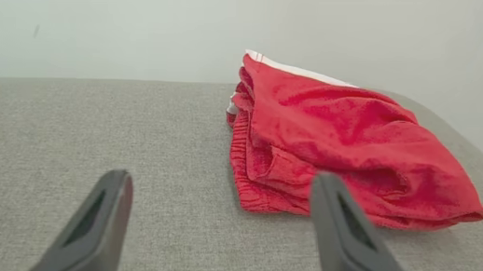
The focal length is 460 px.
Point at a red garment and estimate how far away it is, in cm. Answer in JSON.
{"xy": [365, 126], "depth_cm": 33.2}
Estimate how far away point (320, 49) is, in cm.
66.0
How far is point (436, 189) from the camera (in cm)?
25.5
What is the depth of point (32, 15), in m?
0.580
